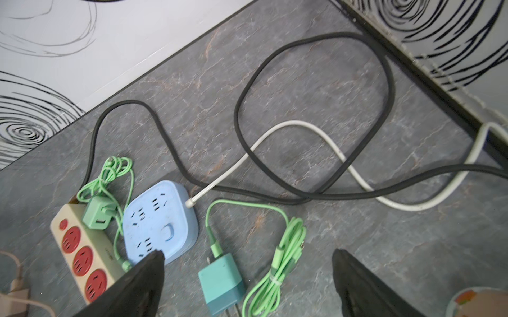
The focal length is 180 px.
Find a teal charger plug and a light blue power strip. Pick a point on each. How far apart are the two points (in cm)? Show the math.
Teal charger plug: at (223, 285), depth ≈ 19.9 cm
Light blue power strip: at (161, 227), depth ≈ 23.8 cm
Difference across the image ≈ 10.0 cm
Depth difference = 23.8 - 19.9 = 3.9 cm
Total distance = sqrt(difference across the image^2 + depth difference^2) = sqrt(10.0^2 + 3.9^2) = 10.7 cm
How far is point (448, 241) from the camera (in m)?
0.176
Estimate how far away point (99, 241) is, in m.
0.278
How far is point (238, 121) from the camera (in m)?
0.267
